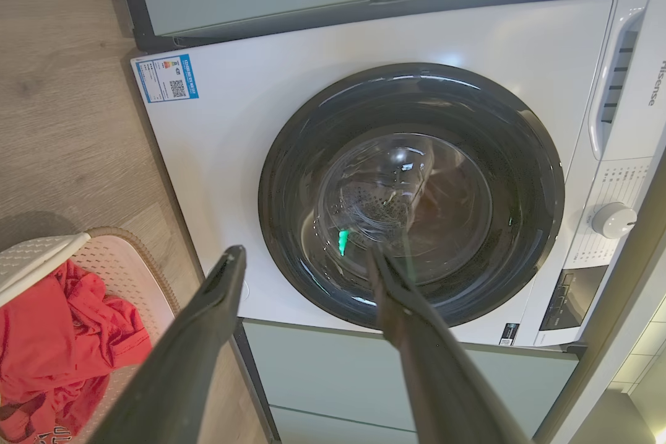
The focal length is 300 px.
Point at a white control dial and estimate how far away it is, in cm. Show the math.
Pixel: (613, 219)
Edge pixels: (597, 211), (630, 229)
Apparent size = √((630 − 597)² + (229 − 211)²) = 38 px
Real size ≈ 5.4 cm
Depth = focal length × real size ÷ apparent size = 300 × 5.4 ÷ 38 = 42.6 cm
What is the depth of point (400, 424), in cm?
88.8
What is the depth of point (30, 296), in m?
0.342
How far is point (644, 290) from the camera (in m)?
0.472
